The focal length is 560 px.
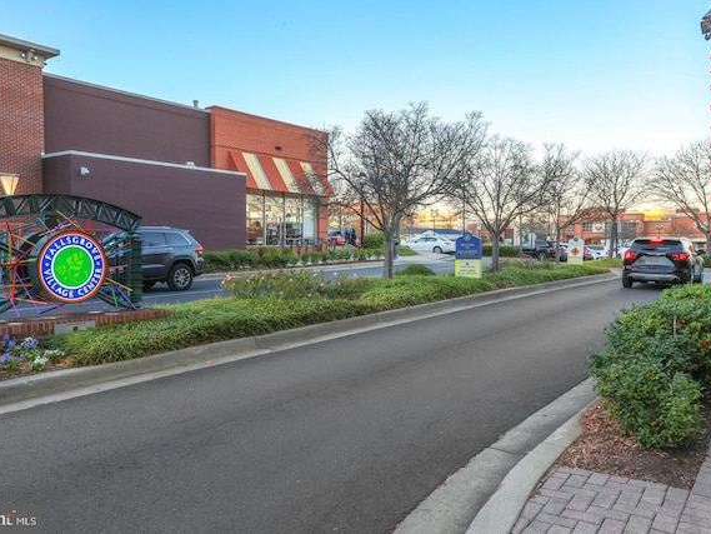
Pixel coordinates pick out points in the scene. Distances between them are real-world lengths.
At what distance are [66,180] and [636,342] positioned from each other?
68.7 ft

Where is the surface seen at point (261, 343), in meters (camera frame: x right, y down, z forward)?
(-1.27, 1.03, 7.63)

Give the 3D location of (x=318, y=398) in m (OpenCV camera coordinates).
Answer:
(-0.36, 1.27, 5.48)

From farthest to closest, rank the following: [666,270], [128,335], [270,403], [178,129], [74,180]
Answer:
[178,129] → [74,180] → [666,270] → [128,335] → [270,403]

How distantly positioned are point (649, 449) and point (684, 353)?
1.19 meters

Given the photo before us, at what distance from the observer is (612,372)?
4077 mm

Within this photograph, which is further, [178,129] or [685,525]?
[178,129]

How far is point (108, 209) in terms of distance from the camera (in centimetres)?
770

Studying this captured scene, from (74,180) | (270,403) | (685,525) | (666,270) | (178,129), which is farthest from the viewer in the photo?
(178,129)

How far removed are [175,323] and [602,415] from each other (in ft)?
16.5

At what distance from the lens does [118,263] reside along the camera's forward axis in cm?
816

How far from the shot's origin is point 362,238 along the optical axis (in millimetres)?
36313

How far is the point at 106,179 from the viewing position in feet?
70.9

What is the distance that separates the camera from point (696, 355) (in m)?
4.76

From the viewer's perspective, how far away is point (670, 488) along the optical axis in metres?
3.33

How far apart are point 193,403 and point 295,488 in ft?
6.59

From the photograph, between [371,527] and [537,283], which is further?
[537,283]

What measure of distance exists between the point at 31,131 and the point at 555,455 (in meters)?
23.2

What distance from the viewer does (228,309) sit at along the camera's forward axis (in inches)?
334

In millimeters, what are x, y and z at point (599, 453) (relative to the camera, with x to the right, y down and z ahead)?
(1678, 1282, 3891)

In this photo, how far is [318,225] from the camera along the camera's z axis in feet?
115

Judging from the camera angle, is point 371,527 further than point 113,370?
No

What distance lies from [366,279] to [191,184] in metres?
14.4
